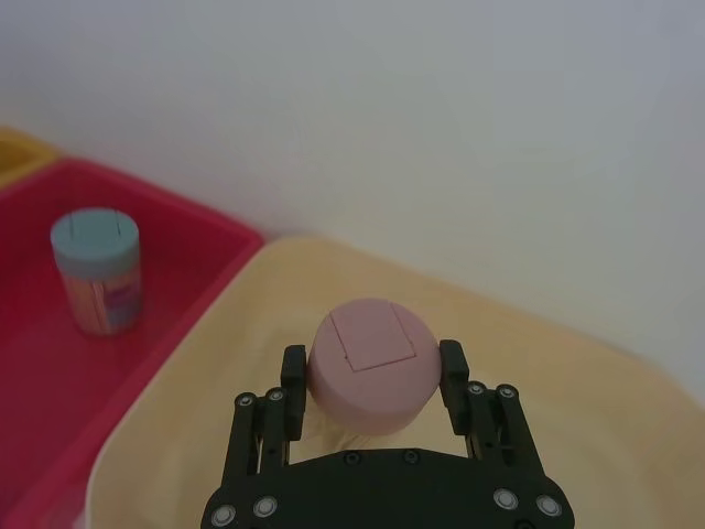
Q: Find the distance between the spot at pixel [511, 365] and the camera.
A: 35.0 cm
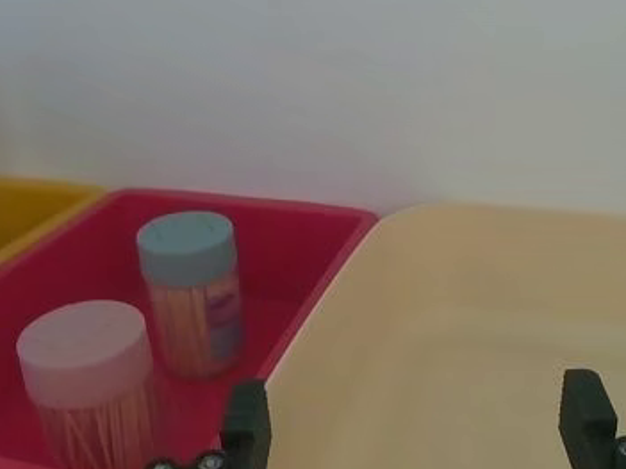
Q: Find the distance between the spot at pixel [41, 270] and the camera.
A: 38.8 cm
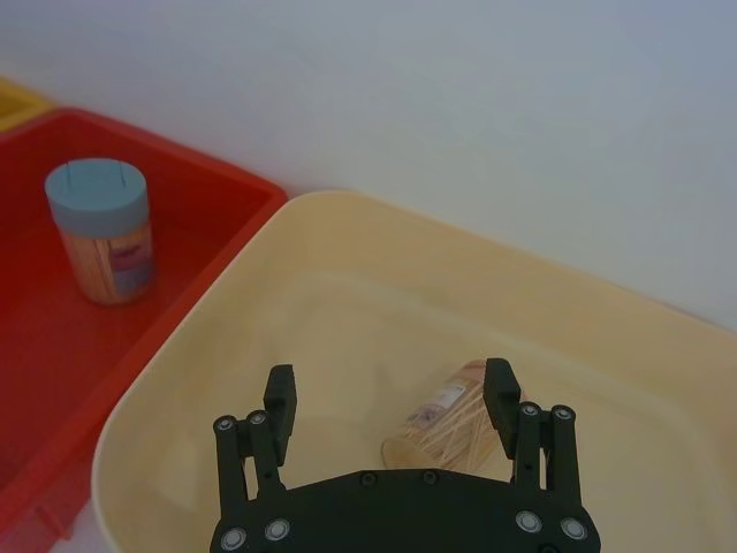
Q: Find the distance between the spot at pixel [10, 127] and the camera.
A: 28.1 cm
